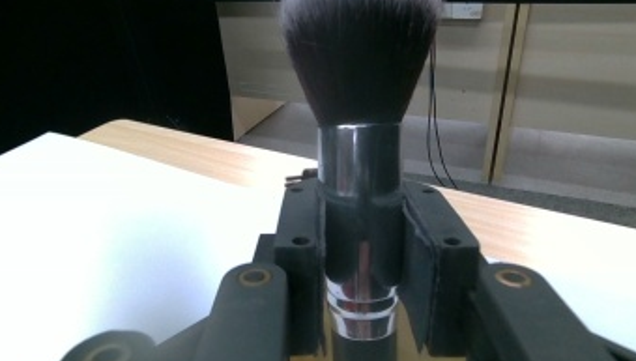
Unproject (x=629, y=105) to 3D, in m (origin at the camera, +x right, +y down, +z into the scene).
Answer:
(0.899, -0.216, 1.154)

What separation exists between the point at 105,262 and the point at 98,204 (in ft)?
0.31

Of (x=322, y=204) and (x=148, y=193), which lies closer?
(x=322, y=204)

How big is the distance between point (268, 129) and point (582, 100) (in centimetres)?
132.8

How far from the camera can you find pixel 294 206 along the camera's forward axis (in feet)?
0.31

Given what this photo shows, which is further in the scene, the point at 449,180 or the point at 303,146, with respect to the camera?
the point at 303,146

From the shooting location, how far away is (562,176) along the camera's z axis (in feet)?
4.66

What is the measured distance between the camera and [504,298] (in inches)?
2.55

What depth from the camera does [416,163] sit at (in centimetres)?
156.1

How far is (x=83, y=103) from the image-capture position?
3.956 feet

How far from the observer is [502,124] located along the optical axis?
1.35 m

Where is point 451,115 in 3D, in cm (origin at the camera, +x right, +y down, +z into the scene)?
(46.4, -22.6, 140.3)

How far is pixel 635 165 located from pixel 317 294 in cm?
167.9

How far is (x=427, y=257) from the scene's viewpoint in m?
0.08

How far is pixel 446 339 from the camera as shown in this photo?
78mm

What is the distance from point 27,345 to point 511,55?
4.334 feet

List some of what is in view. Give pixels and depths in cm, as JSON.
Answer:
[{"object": "makeup brush", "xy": [358, 133], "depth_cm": 8.6}]

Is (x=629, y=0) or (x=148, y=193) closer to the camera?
(x=148, y=193)
